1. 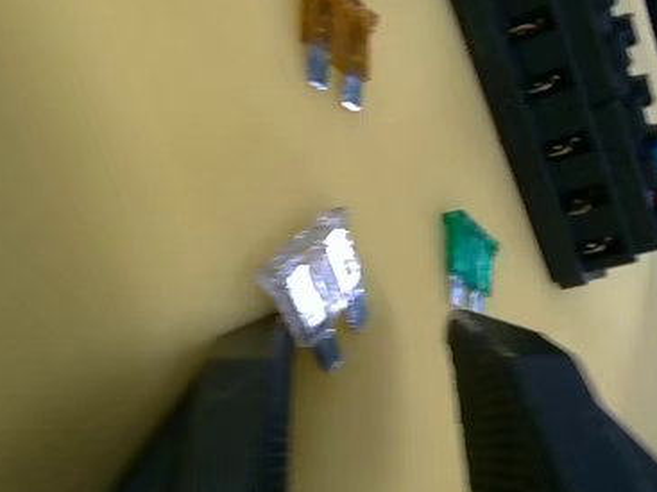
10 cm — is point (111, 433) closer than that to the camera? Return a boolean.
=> True
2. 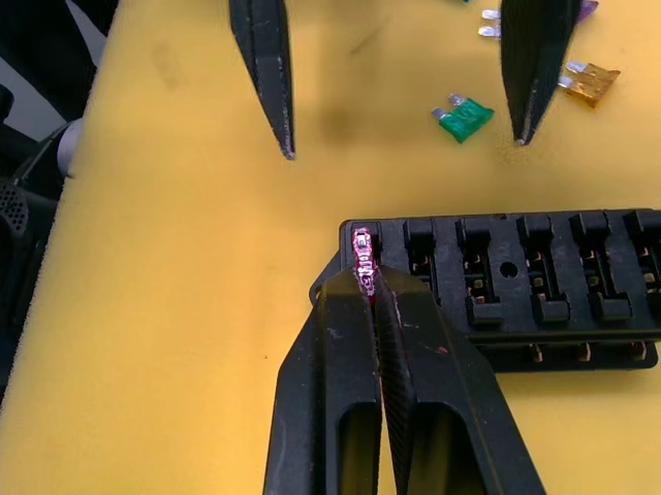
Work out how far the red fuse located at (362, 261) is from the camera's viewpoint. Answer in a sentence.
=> From the lens, the red fuse located at (362, 261) is about 10.5 cm away.
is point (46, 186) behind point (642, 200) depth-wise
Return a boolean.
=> True
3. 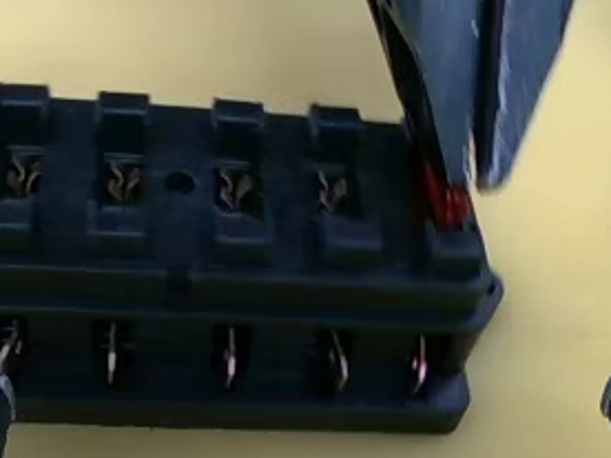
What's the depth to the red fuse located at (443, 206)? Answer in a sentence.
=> The red fuse located at (443, 206) is at a depth of 12.6 cm.
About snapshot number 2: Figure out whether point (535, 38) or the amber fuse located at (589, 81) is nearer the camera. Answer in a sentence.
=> Checking the amber fuse located at (589, 81) against point (535, 38), the one with less depth is point (535, 38).
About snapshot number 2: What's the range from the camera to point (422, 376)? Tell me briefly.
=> The scene depth at point (422, 376) is 6.2 cm.
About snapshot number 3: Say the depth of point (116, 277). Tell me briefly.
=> Point (116, 277) is at a depth of 12.0 cm.
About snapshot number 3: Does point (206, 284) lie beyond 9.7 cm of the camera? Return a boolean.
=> True
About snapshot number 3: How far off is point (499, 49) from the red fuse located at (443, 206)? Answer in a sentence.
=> The distance from the red fuse located at (443, 206) to point (499, 49) is 2.2 cm.
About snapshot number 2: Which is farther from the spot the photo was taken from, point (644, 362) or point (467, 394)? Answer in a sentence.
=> Between point (644, 362) and point (467, 394), the more distant from the lens is point (644, 362).
